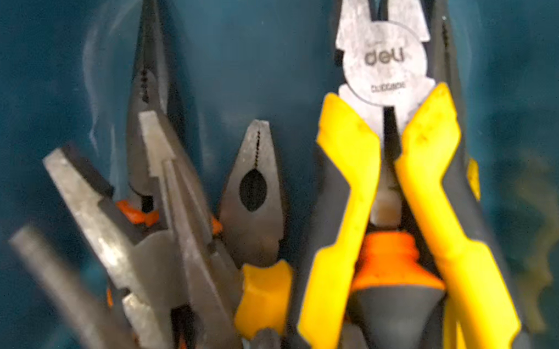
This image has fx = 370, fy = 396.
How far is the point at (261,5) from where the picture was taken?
roughly 124 millimetres
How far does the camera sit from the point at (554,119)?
roughly 99 millimetres
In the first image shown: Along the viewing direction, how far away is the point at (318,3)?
roughly 124 millimetres
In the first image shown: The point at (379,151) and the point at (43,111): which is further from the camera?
the point at (43,111)
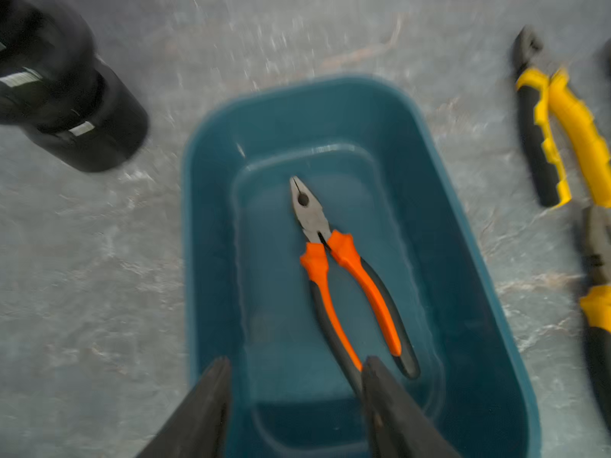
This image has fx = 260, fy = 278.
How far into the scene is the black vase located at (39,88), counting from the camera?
roughly 169 millimetres
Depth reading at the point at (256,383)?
roughly 188 millimetres
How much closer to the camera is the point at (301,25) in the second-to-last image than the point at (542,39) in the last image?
151 millimetres
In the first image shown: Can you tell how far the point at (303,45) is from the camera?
roughly 127 millimetres
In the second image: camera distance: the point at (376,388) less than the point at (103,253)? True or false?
true
